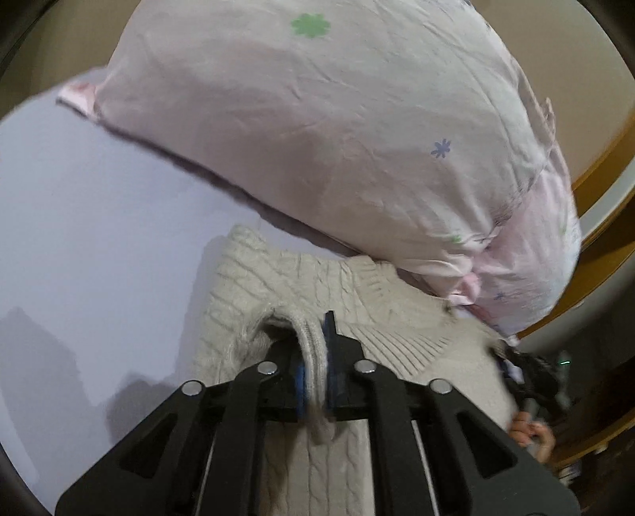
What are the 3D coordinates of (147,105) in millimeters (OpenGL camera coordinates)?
(-124, 113, -120)

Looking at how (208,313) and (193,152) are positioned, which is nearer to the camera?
(208,313)

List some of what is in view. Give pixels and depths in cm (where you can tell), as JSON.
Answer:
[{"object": "sweater", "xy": [278, 286], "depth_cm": 16.0}, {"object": "bed", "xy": [99, 238]}, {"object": "pillow", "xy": [337, 139], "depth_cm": 14.6}]

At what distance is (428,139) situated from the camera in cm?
15.1

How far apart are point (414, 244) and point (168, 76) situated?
258 mm

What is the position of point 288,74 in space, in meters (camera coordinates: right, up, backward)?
(-0.017, 0.111, -0.116)

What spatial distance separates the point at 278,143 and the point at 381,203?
92 mm

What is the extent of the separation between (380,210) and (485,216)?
0.498 feet

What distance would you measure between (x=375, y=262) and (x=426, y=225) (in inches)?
2.56

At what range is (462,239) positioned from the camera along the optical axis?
0.239m

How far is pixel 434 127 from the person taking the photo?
0.481ft

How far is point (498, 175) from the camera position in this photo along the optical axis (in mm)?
189

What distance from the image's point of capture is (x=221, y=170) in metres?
0.166

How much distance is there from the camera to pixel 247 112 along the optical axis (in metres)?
0.129

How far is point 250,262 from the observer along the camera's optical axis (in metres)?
0.153

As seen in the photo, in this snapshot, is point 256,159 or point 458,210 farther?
point 458,210

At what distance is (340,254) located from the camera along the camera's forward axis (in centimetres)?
23.7

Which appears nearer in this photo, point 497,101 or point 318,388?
point 318,388
